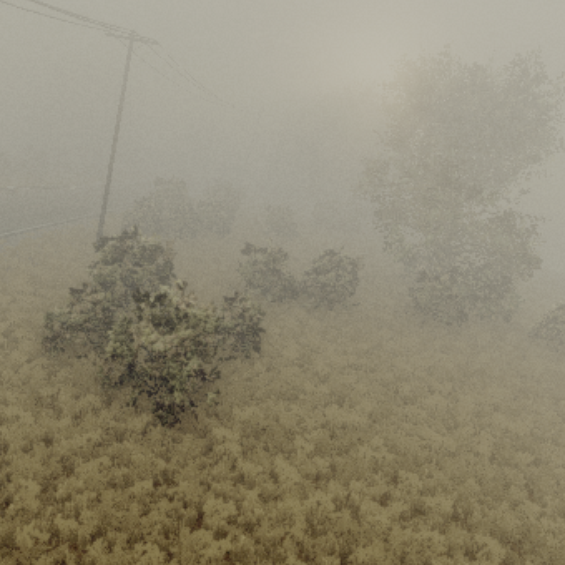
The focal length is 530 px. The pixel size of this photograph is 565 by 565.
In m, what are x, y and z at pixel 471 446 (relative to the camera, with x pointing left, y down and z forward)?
(-5.29, 4.43, 15.51)

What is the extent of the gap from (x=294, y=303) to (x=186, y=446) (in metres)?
13.6

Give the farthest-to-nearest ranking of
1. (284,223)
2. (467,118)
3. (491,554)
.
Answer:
(284,223) > (467,118) > (491,554)

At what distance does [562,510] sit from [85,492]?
34.5 ft

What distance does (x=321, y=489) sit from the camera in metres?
13.0

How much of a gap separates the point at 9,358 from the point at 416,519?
38.1ft

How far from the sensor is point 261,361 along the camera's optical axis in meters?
18.1

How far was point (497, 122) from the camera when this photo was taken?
26017 mm

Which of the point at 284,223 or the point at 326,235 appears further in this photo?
the point at 326,235

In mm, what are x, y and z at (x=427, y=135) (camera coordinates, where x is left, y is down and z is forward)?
(-7450, -7573, 26137)

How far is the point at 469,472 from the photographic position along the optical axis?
1390 centimetres

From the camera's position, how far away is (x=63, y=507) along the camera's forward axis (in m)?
11.1

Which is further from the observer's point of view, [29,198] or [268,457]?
[29,198]

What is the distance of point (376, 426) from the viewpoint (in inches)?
609

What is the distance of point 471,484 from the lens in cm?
1338

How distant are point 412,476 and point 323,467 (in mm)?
2142

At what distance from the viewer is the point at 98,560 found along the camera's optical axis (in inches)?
378

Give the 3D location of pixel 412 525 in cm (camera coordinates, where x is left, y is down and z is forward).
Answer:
(-265, 479, 1147)

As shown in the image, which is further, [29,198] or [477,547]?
[29,198]

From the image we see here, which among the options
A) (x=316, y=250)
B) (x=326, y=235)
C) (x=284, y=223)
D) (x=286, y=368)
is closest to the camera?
(x=286, y=368)

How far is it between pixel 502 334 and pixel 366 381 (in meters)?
10.9

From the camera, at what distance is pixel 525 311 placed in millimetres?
31709
